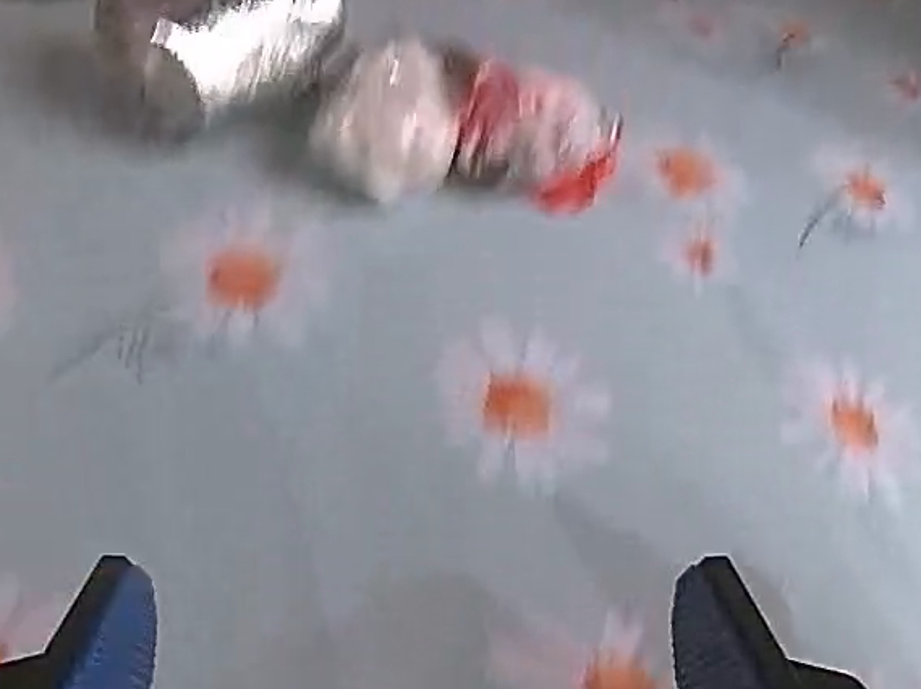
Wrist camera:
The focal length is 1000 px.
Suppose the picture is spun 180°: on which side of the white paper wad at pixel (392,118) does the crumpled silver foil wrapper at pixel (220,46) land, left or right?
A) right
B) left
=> A
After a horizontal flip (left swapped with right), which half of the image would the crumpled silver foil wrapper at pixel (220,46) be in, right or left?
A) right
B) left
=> A
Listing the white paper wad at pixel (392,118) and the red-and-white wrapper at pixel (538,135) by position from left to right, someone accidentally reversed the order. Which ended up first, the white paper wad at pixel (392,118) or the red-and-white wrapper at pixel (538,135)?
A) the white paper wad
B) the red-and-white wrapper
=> B
